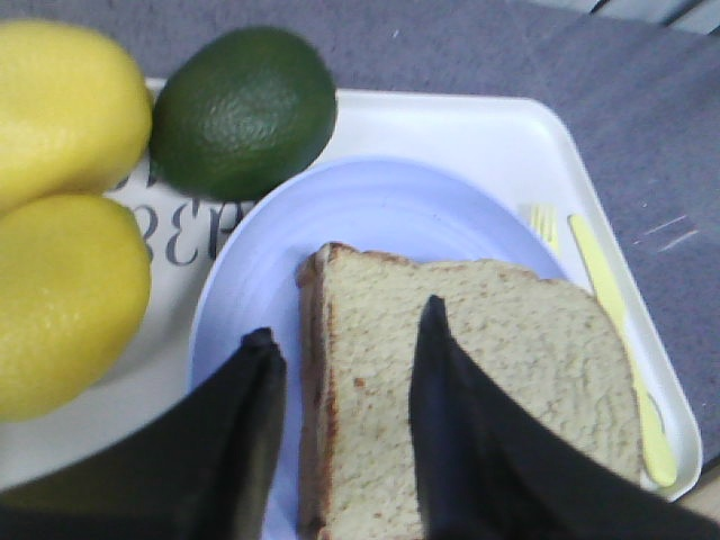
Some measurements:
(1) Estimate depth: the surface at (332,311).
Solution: 21.8 cm or so.
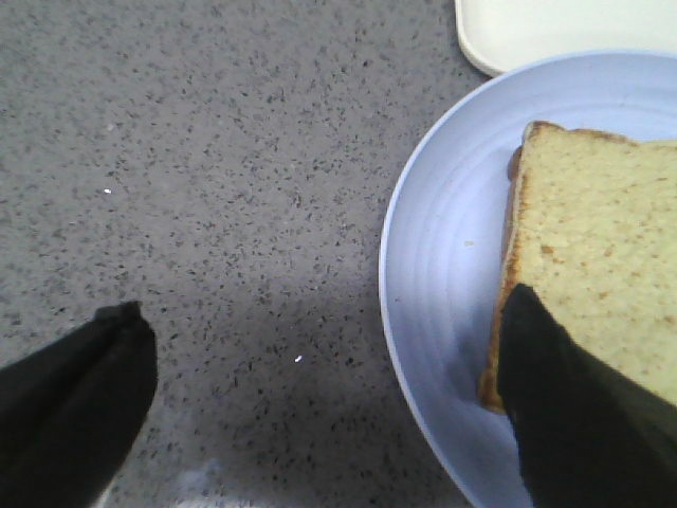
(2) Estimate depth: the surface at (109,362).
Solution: 8.2 cm or so.
